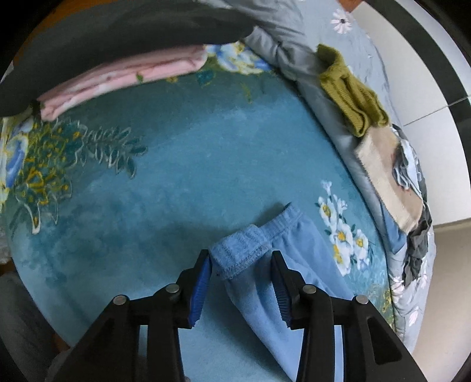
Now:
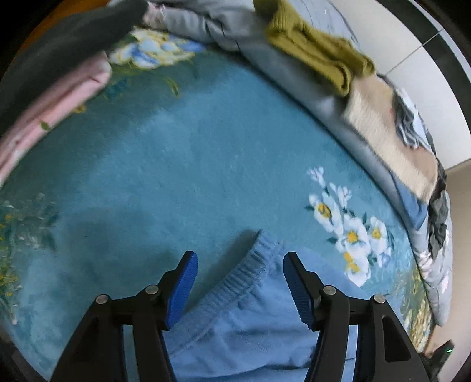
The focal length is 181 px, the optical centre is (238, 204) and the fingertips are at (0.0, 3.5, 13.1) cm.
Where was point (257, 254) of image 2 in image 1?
[284, 217]
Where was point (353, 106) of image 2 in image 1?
[363, 146]
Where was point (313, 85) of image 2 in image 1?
[339, 124]
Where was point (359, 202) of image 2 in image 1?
[351, 215]
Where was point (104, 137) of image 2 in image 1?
[194, 108]
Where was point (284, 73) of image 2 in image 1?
[322, 109]
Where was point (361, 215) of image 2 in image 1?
[351, 224]
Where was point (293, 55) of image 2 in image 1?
[332, 98]
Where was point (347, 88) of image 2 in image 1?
[363, 132]
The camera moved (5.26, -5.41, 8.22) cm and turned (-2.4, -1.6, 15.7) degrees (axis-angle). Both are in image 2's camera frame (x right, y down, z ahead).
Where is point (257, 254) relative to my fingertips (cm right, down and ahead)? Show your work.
Match in image 1: (284, 217)
Lens distortion: small
Corrected for the turn = (284, 217) rotated by (2.4, 1.6, -15.7) degrees = (290, 196)
Disparity in y = 196 - 254 = -58 px
Pixels from centre = 196 - 204 = -8 px
Depth = (focal length * move down - pixels from centre * move ahead) / disparity = (181 * (-5.41) - (-8) * 8.22) / (-58) = (-979.21 - (-65.76)) / (-58) = -913.45 / (-58) = 15.7 cm
Right of the camera = (x - centre x) * depth / focal length = (257 - 238) * 15.7 / 181 = 1.6 cm
Down from the camera = (y - centre y) * depth / focal length = (254 - 204) * 15.7 / 181 = 4.3 cm
From the fingertips = (right, down, depth) - fingertips = (1.6, 4.3, 15.7) - (0.0, 3.5, 13.1) = (1.6, 0.8, 2.6) cm
Between the fingers? no
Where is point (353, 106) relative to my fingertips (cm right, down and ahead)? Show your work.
Match in image 1: (363, 146)
Lens distortion: too large to triangulate
Depth: about 19.5 cm
Right of the camera: about 16.8 cm
Down from the camera: about -14.4 cm
From the fingertips = (right, down, depth) - fingertips = (16.8, -14.4, 19.5) - (0.0, 3.5, 13.1) = (16.8, -17.9, 6.4) cm
Between the fingers? no
